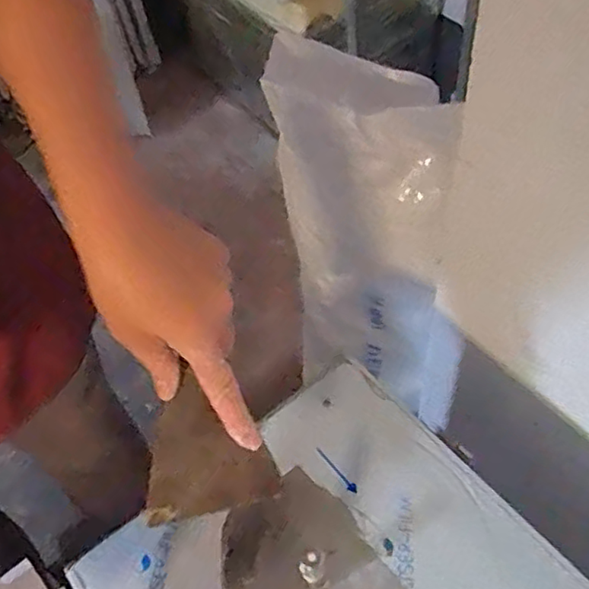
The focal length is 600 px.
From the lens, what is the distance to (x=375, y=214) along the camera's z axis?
0.688m

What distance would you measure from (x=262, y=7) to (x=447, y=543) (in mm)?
1186

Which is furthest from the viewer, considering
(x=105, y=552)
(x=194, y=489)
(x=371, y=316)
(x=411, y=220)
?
(x=371, y=316)

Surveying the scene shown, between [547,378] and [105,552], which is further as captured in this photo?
[547,378]

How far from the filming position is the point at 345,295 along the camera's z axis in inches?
31.50

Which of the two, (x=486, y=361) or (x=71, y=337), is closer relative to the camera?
(x=71, y=337)

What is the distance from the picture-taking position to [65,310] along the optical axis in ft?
1.789

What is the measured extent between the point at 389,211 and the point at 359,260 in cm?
8.2

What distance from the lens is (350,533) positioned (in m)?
0.455

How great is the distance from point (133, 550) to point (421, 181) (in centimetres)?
46.5

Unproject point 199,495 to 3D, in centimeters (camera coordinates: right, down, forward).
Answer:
(-6.5, 13.8, 41.2)

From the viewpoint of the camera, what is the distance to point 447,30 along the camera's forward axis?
149.0cm

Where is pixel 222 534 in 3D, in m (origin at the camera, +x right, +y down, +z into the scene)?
(-0.055, 0.185, 0.463)

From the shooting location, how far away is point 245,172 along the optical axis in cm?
164.6

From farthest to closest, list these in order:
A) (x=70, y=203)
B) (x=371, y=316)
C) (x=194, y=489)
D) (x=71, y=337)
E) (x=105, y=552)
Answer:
(x=371, y=316), (x=71, y=337), (x=105, y=552), (x=194, y=489), (x=70, y=203)

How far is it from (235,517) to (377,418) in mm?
141

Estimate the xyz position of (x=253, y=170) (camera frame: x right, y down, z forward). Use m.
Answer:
(-0.110, -0.335, 1.641)

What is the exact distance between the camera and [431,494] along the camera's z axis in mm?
465

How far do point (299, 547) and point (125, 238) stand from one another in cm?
26.4

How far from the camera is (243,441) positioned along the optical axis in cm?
39.0

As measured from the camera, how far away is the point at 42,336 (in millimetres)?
545

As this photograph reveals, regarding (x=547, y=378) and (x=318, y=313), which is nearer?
(x=547, y=378)

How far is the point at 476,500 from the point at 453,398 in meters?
0.355
